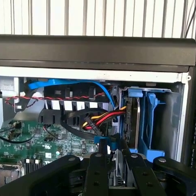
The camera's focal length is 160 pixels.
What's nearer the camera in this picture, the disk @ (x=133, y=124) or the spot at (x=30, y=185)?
spot at (x=30, y=185)

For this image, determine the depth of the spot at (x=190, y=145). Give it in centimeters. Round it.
33

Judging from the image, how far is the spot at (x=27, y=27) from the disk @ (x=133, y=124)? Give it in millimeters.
315

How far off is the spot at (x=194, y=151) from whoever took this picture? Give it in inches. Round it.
13

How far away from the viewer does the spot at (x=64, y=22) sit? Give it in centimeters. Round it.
35

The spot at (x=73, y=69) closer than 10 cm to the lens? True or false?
false

